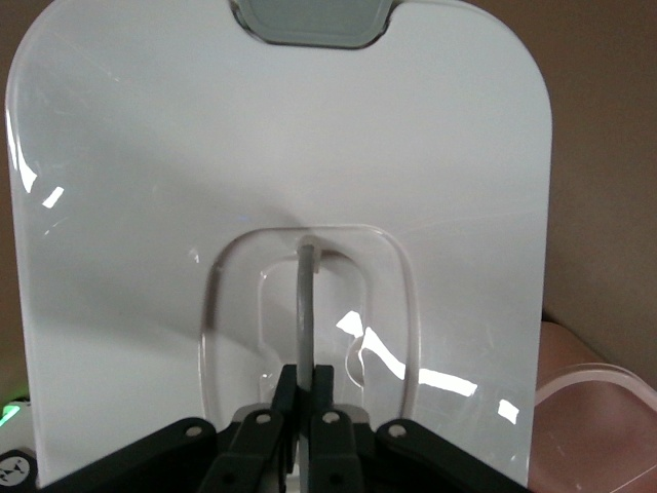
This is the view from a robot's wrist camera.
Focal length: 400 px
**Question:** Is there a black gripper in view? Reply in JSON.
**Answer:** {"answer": "yes"}

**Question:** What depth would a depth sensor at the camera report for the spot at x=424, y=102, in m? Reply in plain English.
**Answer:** It's 0.17 m away.

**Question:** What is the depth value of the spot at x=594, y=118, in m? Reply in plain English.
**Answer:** Estimated at 0.40 m.

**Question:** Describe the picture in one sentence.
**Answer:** A black robot gripper is in front of a large, glossy white panel with rounded corners and a recessed center, with a pinkish container at the lower right.

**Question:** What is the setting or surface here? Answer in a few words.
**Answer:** A plain brown surface

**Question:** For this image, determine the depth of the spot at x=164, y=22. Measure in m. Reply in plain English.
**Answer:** Roughly 0.15 m from the viewpoint.

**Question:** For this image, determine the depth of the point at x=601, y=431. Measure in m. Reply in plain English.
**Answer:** That's 0.36 m.

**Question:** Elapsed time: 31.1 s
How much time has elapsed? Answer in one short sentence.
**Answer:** The elapsed time is 31.1 s.

